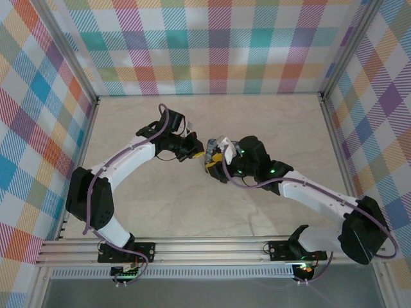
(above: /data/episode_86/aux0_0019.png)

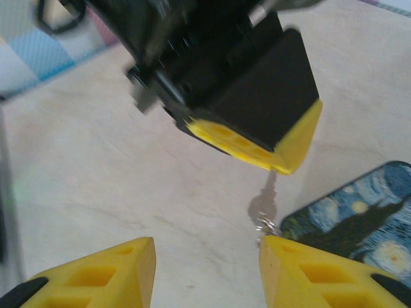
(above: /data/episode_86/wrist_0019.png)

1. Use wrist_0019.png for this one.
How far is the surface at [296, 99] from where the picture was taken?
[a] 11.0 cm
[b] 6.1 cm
[a]
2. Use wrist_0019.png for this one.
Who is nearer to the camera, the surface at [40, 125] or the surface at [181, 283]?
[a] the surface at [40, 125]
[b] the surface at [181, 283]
[b]
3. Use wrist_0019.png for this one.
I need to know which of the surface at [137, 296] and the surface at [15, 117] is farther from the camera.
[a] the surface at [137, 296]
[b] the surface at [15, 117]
[b]
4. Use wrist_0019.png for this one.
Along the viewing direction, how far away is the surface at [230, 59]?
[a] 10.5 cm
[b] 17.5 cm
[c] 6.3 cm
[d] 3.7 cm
[a]
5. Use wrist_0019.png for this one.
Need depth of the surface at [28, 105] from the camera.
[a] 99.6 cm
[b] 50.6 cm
[b]
